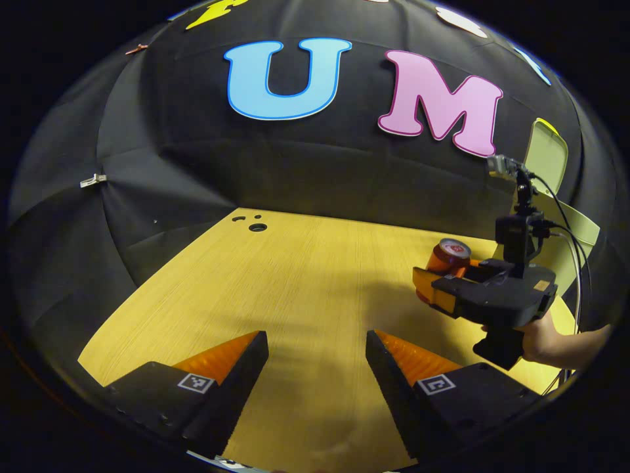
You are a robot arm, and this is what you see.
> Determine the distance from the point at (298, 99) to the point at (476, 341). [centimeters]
71 cm
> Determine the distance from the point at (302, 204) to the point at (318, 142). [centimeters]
22 cm
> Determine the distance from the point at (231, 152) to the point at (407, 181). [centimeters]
50 cm
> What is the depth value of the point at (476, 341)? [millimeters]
254 mm
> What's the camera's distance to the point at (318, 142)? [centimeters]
49 cm
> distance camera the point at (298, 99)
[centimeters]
41 cm
